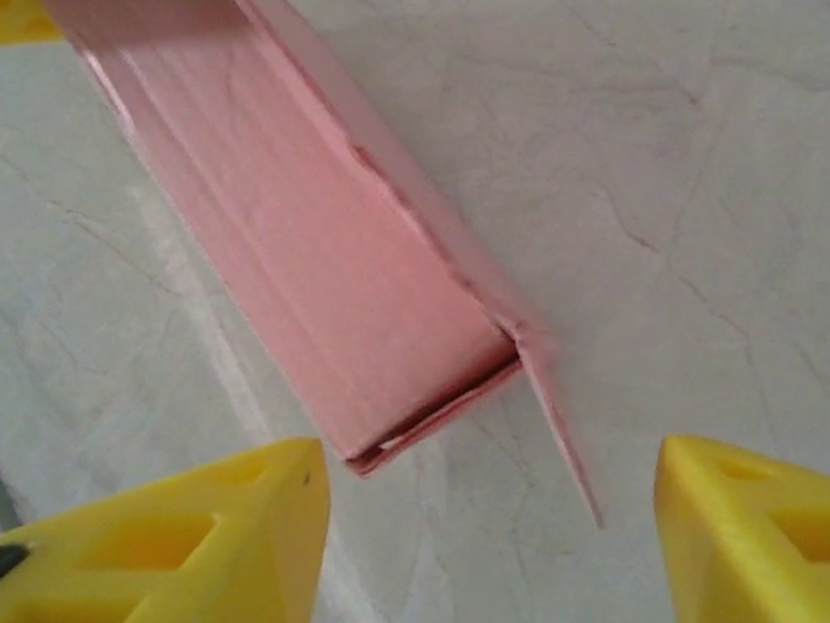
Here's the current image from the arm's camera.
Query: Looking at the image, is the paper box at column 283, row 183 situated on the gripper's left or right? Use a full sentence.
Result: In the photo, the paper box at column 283, row 183 is found to the left of the gripper.
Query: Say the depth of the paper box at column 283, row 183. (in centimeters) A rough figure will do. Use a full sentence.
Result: The z-distance from the camera to the paper box at column 283, row 183 is 14 cm.
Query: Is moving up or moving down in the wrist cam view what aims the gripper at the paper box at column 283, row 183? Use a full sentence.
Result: For the fingers to point right at the paper box at column 283, row 183, the wrist-cam view says move up.
